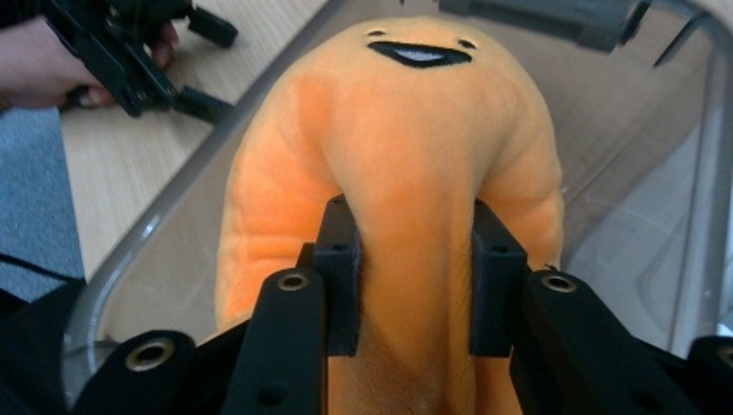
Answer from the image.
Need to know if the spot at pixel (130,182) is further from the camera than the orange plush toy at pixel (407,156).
yes
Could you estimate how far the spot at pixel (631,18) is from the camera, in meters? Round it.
0.17 m
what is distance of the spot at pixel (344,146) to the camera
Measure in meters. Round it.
0.09 m
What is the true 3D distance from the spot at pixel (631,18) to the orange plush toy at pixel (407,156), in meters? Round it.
0.16 m
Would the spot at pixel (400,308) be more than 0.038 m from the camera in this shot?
yes
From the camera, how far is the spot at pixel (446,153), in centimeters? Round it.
9 cm
